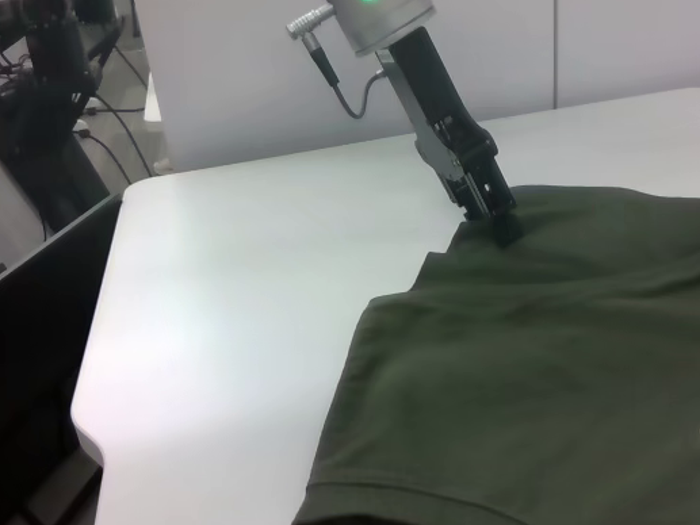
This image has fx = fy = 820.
camera depth of point (592, 3) (meters): 0.788
Distance (point (259, 361), point (203, 16)) (meters): 0.405
point (203, 16) depth (from camera) (meters): 0.759
point (259, 361) z-depth (meters): 0.482
point (34, 374) range from camera (meters): 0.665
Distance (point (592, 3), point (592, 217)) (meters): 0.297
